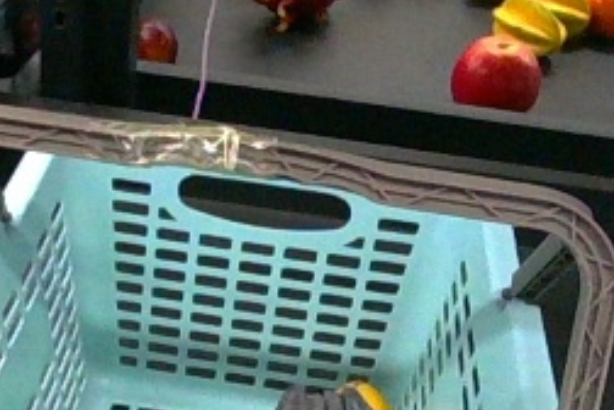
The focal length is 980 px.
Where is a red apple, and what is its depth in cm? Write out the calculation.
Position in the image: (498, 74)
Opposite edges: (455, 67), (542, 77)
Size in pixels = √((542 - 455)² + (77 - 67)²) = 88 px
Actual size ≈ 9.4 cm
Depth = focal length · actual size / size in pixels = 980 · 9.4 / 88 = 104.7 cm
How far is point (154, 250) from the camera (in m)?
0.642
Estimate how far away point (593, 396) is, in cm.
37.8
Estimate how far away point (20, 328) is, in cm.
54.5
